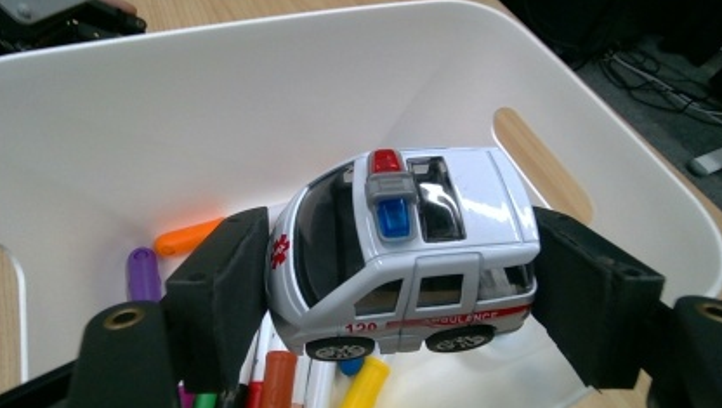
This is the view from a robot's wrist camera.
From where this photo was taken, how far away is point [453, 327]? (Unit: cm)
8.4 centimeters, roughly.
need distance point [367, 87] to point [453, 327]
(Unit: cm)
That's roughly 16.7 centimeters.
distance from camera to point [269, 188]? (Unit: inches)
Roughly 9.8 inches.
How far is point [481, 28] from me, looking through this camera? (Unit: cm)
Depth: 20.3 centimeters.
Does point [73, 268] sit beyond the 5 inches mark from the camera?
yes
